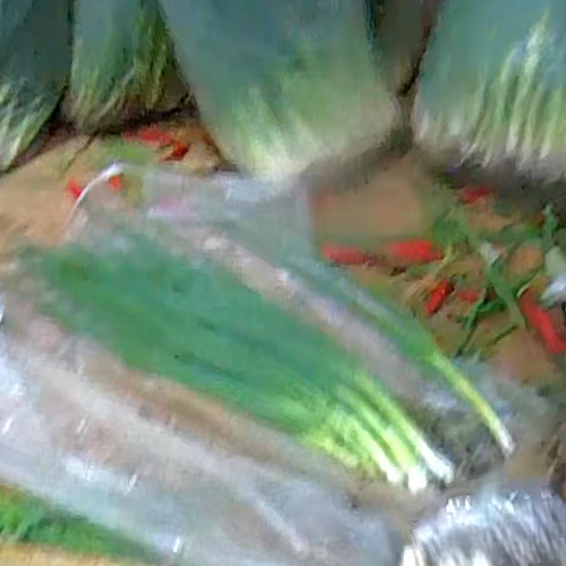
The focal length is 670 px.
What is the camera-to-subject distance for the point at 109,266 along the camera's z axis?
39.25 inches

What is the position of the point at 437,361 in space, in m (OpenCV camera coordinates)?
(0.193, 0.098, 0.846)

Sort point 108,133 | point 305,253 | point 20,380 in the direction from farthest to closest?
point 108,133
point 305,253
point 20,380

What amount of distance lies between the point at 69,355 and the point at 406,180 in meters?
0.69

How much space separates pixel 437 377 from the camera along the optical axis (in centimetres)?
81.2

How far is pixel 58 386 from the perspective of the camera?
2.583ft

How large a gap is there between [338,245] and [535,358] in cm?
33.9

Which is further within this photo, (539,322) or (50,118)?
(50,118)

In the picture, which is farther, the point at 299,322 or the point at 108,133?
the point at 108,133

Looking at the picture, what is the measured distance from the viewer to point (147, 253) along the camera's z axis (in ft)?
3.34

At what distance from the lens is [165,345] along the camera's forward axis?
2.700 ft

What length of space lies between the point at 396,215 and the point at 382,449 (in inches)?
26.73

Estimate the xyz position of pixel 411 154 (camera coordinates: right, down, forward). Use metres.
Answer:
(0.227, -0.227, 1.195)

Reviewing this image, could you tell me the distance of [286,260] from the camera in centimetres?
100.5

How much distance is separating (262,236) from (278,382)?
0.32 meters

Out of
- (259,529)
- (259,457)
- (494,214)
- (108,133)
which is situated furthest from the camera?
(108,133)

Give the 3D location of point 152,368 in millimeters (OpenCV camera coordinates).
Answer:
(-155, 102, 796)

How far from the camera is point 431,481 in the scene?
63.4 centimetres

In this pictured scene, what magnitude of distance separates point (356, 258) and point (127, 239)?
0.36 meters

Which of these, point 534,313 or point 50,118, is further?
point 50,118

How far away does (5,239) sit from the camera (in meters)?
1.04

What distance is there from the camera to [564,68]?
3.440ft

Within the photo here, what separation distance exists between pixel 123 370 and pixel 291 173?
1.601 ft
